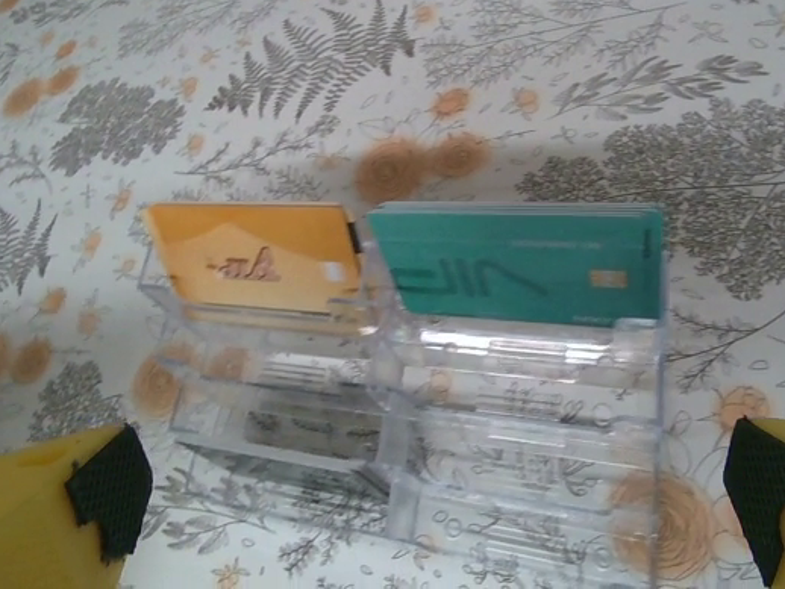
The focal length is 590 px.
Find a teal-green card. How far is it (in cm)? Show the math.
Pixel: (553, 264)
Endpoints: (386, 262), (663, 267)
Apparent size = √((663 - 386)² + (267 - 262)²) = 277 px
Actual size ≈ 9.0 cm
Distance from the camera = focal length × actual size / apparent size = 590 × 9.0 / 277 = 19.2 cm
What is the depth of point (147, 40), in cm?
48.0
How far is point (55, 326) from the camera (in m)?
0.37
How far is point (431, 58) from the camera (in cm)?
37.6
